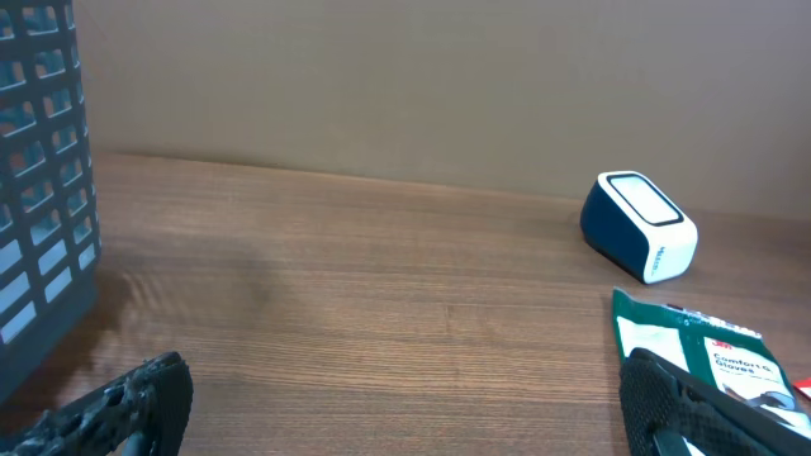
- Sideways, where's the white barcode scanner compared to the fingertips (mm)?
- Best guess: 252 millimeters to the right.
- Should you shift left or right to be lined up with the green package?
- Hmm, right.
- The white barcode scanner — how far ahead of the fingertips along the approach axis (mm)?
- Around 332 millimeters to go.
- How far does the green package lie from the point of view of this shot (mm)?
- The green package sits about 357 millimeters away.
